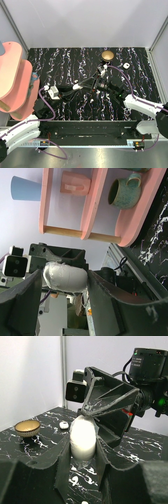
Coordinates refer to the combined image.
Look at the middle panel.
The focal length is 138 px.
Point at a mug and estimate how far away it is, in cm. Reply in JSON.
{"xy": [125, 192], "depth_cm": 45.2}
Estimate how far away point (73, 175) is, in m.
0.494
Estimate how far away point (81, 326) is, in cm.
280.0
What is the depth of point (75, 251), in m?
0.223
